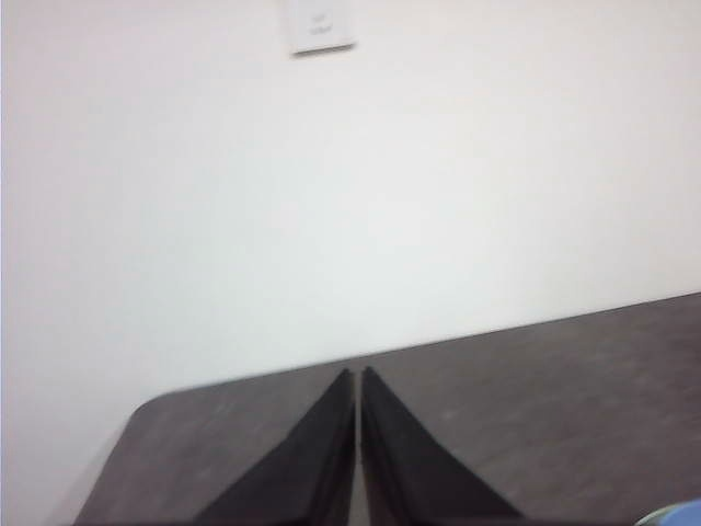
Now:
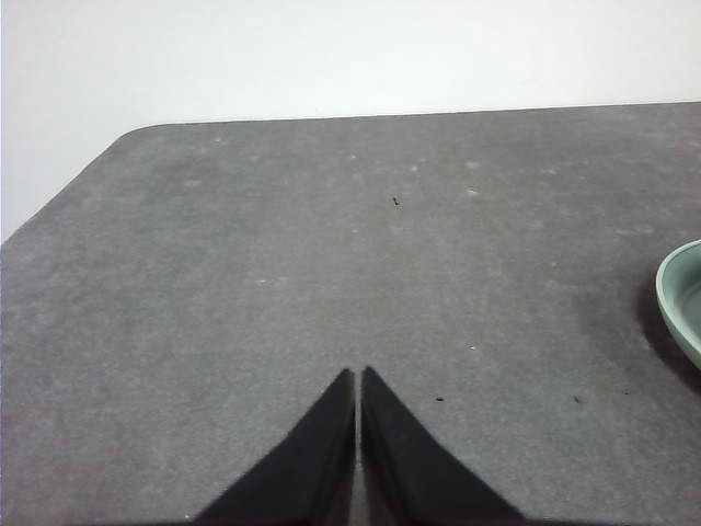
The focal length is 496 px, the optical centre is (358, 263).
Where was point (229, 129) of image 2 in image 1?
[217, 397]
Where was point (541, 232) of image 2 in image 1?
hidden
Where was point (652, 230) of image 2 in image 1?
[593, 492]
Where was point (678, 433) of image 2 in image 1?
out of view
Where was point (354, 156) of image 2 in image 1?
hidden
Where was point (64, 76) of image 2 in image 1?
[66, 374]
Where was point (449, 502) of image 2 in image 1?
on the gripper
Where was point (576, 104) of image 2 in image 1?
[514, 326]
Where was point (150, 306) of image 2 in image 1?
out of view
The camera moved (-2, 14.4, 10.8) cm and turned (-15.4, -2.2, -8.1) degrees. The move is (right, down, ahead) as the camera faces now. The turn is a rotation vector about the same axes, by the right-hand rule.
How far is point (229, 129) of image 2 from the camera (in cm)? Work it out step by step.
In image 1: (217, 397)
Lens distortion: small
Corrected for the turn = (217, 397) rotated by (15.4, 2.2, 8.1) degrees = (234, 241)
Disparity in y = 241 - 129 = 112 px
Pixels from centre = 241 - 263 = -22 px
Depth = (focal length × move down - pixels from centre × move ahead) / disparity = (496 × 14.4 - (-22) × 10.8) / 112 = (7142.4 - (-237.6)) / 112 = 7380 / 112 = 65.9 cm
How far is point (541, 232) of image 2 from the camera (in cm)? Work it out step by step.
In image 1: hidden, so can't triangulate
Estimated depth ≈ 41.7 cm
